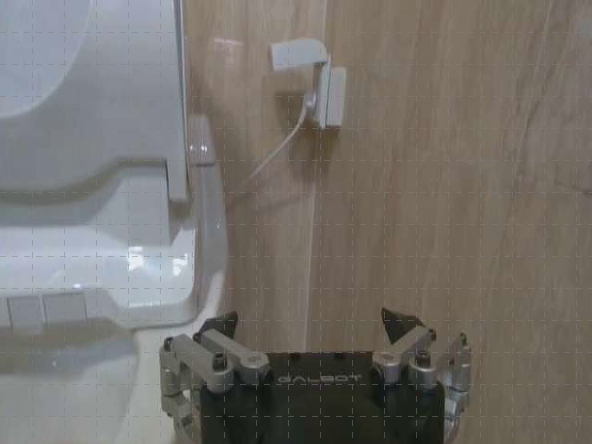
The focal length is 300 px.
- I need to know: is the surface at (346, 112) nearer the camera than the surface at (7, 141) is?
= No.
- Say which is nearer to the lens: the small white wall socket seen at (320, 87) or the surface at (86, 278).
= surface at (86, 278)
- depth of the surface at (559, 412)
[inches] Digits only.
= 8.6
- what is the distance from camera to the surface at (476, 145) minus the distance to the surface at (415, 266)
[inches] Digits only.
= -3.8
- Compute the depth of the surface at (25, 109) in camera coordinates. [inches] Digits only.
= 12.3
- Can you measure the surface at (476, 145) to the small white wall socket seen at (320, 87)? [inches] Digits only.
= 14.3
